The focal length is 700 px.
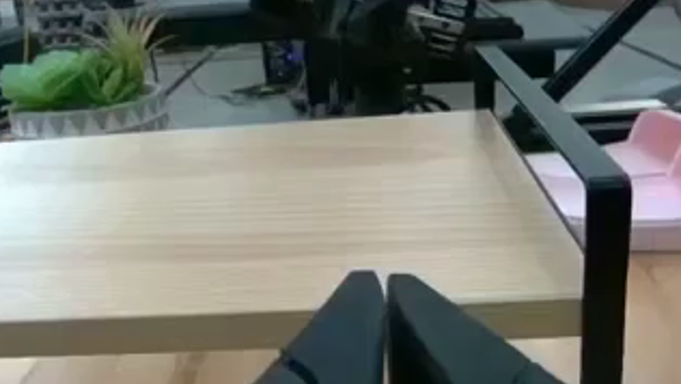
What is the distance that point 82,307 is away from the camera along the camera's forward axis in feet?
0.713

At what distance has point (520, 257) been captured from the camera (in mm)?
222

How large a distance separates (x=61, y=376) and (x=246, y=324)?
0.264 metres

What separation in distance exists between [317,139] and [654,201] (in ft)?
0.985

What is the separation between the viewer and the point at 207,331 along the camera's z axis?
0.207 metres

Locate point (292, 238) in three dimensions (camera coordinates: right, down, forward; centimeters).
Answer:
(-1.8, 1.7, 25.2)

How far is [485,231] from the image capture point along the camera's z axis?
0.241 meters

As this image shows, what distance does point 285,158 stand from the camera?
1.104 feet

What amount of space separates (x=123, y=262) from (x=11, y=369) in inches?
9.17

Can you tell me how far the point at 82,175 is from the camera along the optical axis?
1.162 feet

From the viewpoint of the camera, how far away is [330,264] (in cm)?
23.1

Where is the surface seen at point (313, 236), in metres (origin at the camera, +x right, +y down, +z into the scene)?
(-0.010, 0.016, 0.253)

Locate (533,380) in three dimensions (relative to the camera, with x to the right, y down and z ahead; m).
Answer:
(0.019, 0.019, 0.071)

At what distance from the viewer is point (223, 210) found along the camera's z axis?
28.4 centimetres

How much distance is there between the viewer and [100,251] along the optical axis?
26.0cm

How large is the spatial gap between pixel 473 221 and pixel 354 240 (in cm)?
4.4
